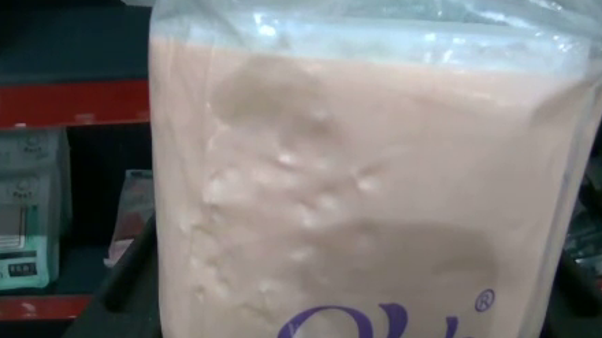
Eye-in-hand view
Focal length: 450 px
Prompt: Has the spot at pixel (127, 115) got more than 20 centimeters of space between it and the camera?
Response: Yes

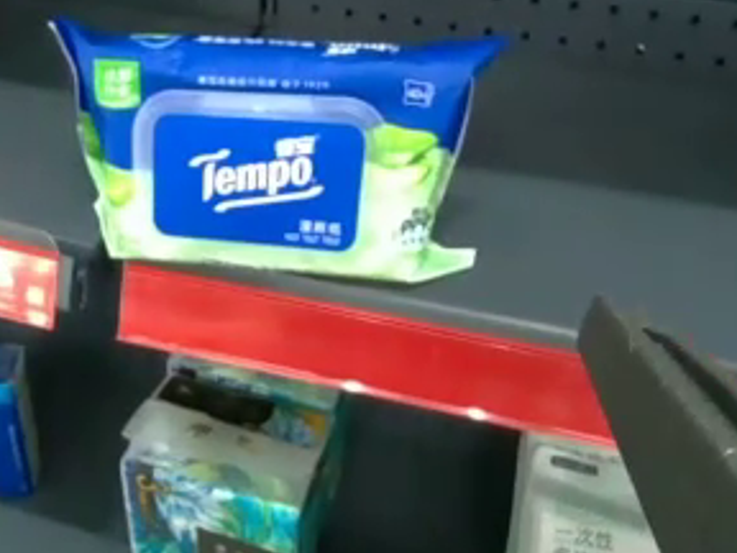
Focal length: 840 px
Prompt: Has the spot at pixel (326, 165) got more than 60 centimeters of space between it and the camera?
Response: No

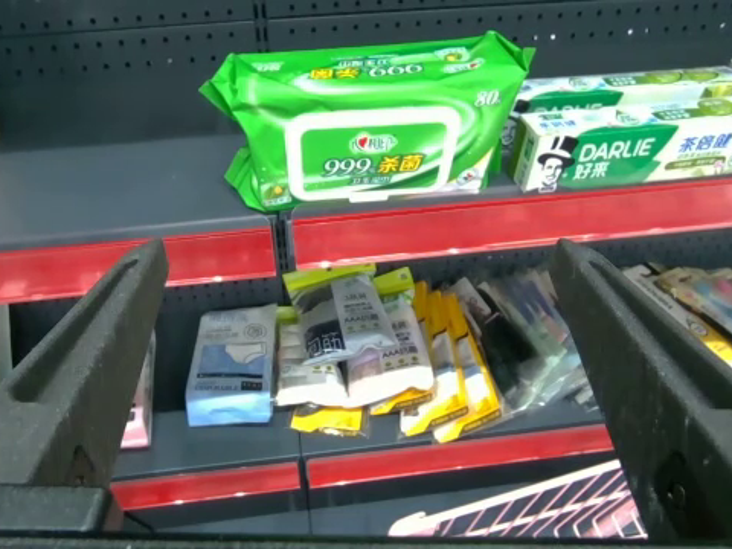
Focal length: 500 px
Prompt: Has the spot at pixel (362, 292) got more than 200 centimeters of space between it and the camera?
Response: No

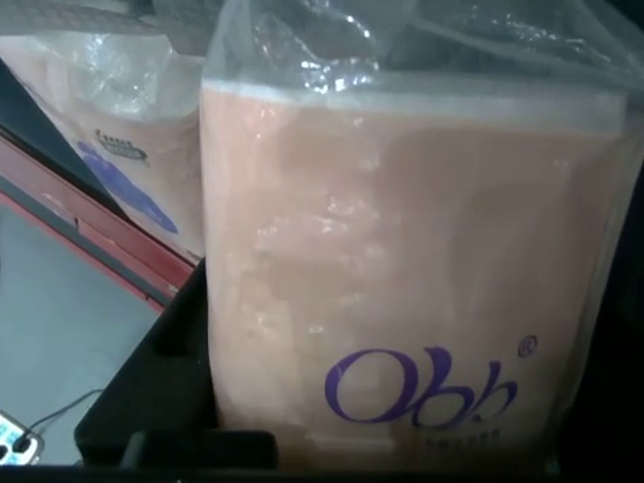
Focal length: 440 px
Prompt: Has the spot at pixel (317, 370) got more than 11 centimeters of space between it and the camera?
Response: No

